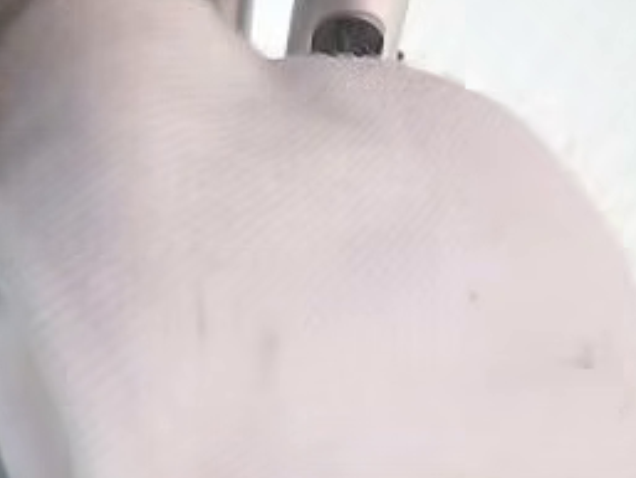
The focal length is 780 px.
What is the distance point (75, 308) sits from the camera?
75 millimetres

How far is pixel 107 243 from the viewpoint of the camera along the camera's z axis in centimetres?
7.6

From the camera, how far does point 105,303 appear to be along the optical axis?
7.6 cm

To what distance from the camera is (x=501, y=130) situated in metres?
0.105

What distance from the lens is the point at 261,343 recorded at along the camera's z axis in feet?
0.276

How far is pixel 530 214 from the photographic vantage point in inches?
3.97
